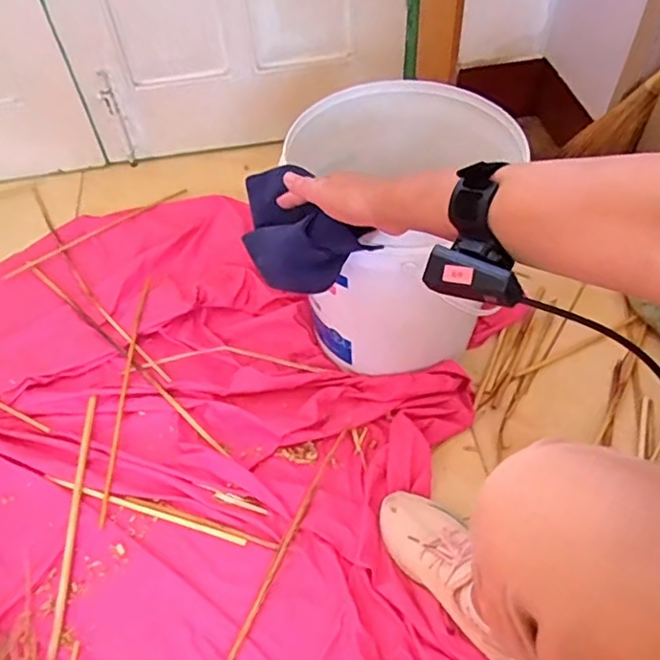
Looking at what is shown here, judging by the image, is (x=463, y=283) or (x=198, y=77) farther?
(x=198, y=77)

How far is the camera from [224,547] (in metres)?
0.720

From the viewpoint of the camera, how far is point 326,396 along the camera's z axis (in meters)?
0.841

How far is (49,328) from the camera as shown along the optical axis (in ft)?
3.056

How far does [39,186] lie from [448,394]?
0.892 meters

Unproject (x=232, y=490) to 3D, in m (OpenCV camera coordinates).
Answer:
(-0.126, 0.208, 0.757)

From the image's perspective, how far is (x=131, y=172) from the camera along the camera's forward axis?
3.845ft

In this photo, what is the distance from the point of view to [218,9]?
3.257ft

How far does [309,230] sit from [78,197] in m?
0.780

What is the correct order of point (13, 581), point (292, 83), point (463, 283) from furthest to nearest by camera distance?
point (292, 83), point (13, 581), point (463, 283)

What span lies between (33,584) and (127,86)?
2.721 ft

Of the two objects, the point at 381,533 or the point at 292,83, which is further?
the point at 292,83

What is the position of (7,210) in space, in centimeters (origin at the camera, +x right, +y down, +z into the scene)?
(-62.9, -23.2, 113.7)

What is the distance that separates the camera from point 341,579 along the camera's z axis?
685mm

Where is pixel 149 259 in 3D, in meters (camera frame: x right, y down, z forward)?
(-0.309, -0.121, 1.002)

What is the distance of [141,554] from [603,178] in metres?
0.657

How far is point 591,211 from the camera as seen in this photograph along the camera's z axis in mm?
348

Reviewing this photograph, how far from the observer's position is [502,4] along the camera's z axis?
1037 mm

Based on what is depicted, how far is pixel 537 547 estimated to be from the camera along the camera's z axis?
0.282m

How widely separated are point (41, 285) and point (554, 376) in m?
0.839

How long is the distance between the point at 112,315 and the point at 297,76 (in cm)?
55.6

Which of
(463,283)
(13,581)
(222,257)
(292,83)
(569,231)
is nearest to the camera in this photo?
(569,231)

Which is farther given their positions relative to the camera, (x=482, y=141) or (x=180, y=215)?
(x=180, y=215)
